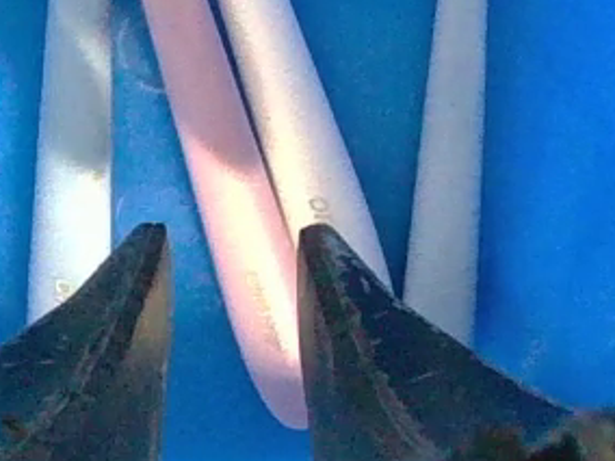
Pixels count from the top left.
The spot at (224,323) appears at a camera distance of 7.2 inches.
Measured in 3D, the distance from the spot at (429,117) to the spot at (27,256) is 3.1 inches.
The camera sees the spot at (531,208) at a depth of 6.3 inches.
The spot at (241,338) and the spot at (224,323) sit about 0.3 inches from each other.
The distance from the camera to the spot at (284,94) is 6.1 inches.
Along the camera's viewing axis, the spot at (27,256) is 6.8 inches out.
